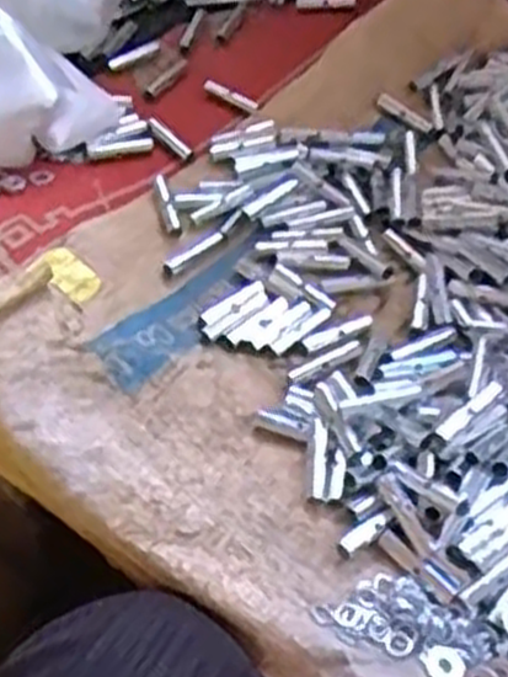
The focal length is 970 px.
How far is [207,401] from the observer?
50.5 centimetres

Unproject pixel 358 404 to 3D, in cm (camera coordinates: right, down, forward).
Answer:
(5.2, 3.4, 49.6)

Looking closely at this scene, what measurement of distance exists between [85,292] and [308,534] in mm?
185

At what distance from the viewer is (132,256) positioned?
56.7 centimetres

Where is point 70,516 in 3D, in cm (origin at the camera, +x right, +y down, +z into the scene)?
(-9.1, 8.8, 47.4)

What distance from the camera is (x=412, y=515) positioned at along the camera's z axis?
466 millimetres

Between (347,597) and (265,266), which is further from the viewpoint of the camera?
(265,266)

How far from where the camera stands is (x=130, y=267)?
0.562m

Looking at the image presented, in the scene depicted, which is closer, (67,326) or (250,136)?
(67,326)

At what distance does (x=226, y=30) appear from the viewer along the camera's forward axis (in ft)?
2.340

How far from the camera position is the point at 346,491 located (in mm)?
472

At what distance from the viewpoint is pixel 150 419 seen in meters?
0.497

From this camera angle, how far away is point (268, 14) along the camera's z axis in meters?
0.730

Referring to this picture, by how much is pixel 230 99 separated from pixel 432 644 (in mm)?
391

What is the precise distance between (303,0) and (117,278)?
0.296 meters

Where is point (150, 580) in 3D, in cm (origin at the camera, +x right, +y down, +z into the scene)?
(-4.8, 11.4, 45.0)

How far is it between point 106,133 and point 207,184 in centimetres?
7.9

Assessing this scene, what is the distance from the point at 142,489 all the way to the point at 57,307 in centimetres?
12.0

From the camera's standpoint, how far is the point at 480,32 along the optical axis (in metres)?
0.681

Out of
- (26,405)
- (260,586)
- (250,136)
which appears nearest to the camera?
(260,586)

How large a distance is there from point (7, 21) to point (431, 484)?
39.3 centimetres

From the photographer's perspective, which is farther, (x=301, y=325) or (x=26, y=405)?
(x=301, y=325)

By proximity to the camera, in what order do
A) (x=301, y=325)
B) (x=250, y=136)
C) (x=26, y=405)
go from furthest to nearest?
(x=250, y=136), (x=301, y=325), (x=26, y=405)
